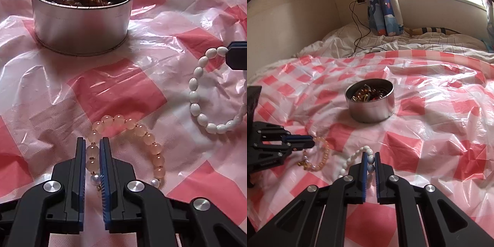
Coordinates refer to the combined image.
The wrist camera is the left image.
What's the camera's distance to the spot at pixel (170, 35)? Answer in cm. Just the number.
19.8

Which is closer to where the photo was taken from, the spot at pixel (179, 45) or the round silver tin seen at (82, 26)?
round silver tin seen at (82, 26)

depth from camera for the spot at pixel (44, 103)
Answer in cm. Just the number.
14.2

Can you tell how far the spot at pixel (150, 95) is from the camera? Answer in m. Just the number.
0.162

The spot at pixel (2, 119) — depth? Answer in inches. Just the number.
5.1

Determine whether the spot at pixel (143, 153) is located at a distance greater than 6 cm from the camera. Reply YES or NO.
YES

